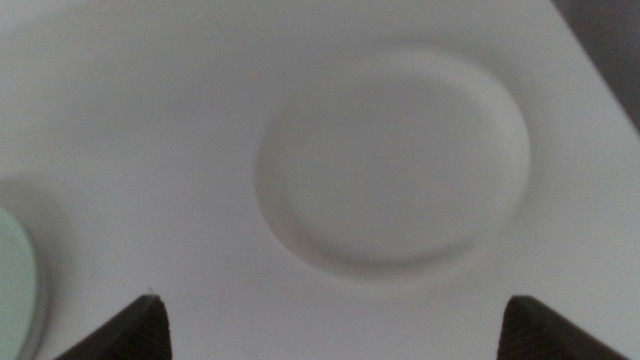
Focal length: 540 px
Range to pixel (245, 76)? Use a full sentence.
From where the picture was taken, pixel (245, 76) is about 461 mm away.
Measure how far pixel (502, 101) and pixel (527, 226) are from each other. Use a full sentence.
From pixel (502, 101) to pixel (527, 226) it is 88 mm.
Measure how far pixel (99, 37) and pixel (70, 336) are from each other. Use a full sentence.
The estimated distance from pixel (70, 336) to pixel (99, 37) is 292 mm.
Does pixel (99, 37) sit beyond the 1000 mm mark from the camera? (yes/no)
no
